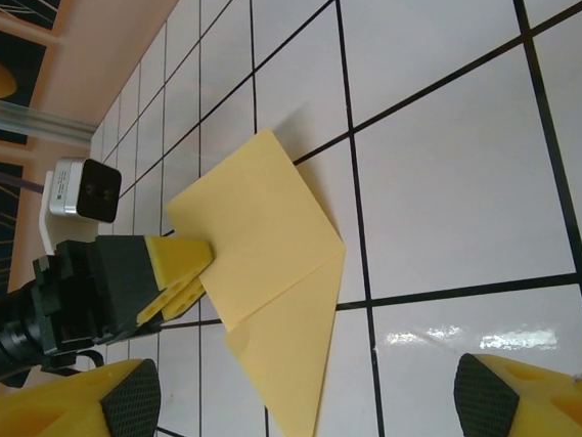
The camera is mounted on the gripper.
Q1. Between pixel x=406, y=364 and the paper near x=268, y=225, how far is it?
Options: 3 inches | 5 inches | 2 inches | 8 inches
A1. 5 inches

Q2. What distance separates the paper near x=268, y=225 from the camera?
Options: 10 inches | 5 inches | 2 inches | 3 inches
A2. 10 inches

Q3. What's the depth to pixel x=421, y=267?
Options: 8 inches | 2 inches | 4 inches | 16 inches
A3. 8 inches

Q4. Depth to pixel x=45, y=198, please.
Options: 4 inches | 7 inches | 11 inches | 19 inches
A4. 11 inches

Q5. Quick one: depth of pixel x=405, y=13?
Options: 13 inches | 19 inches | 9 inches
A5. 9 inches

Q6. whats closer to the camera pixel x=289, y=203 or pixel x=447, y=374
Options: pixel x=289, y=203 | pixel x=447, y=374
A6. pixel x=447, y=374

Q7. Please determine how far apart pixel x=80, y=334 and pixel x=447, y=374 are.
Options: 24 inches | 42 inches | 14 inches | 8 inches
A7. 8 inches

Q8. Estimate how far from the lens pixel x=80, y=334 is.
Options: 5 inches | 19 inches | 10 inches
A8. 10 inches

